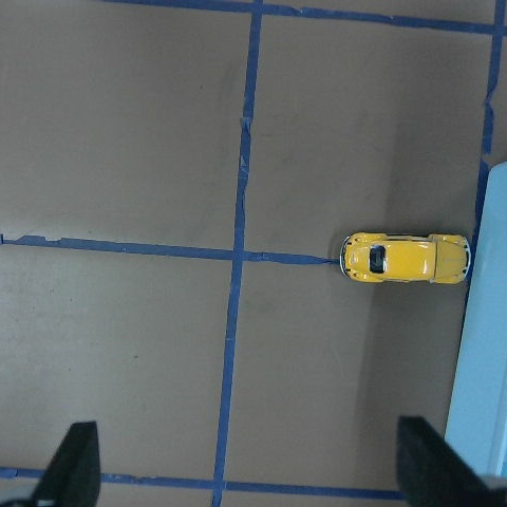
- longest side of the yellow beetle car at (376, 258) (centimetres): 12
- depth of the yellow beetle car at (376, 258) (centimetres): 46
- gripper opening for the yellow beetle car at (376, 258) (centimetres): 4
